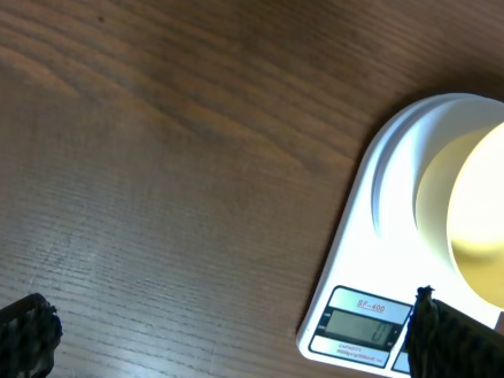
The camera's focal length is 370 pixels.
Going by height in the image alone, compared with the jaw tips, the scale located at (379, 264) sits higher.
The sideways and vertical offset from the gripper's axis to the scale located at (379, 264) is 10.3 centimeters to the right and 9.4 centimeters down.
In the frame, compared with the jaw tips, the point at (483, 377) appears lower.
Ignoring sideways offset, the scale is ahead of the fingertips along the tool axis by 14.5 centimeters.
